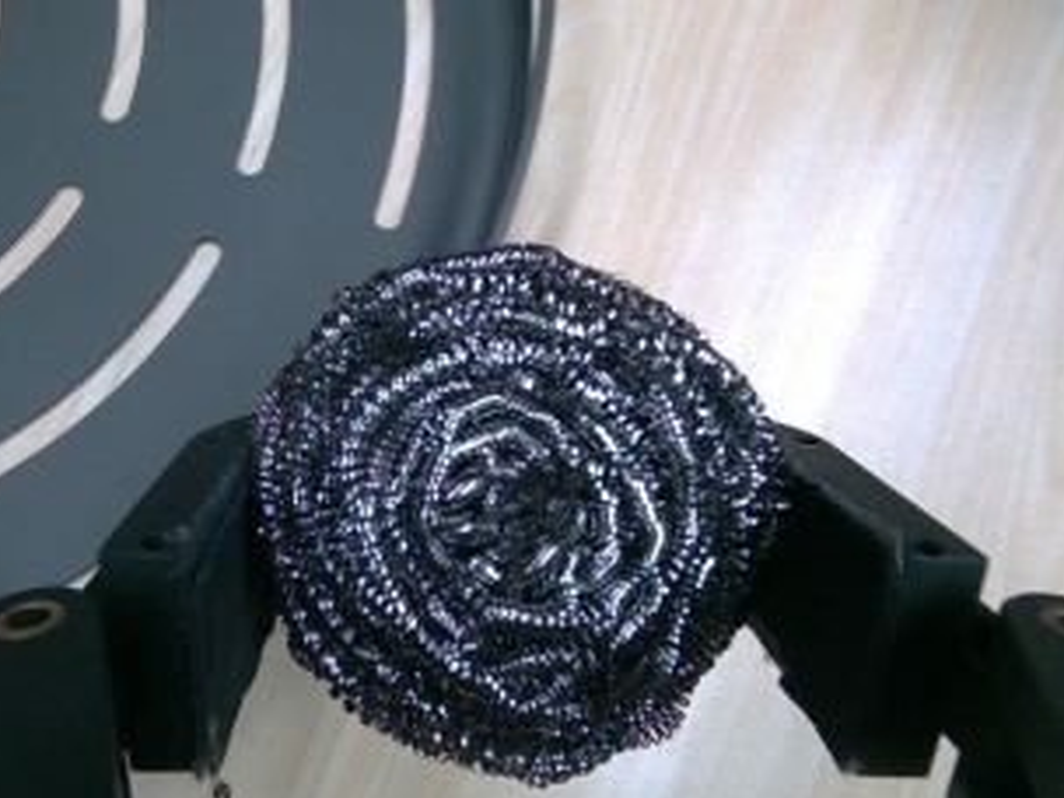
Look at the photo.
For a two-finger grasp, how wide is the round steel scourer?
Probably around 55 millimetres.
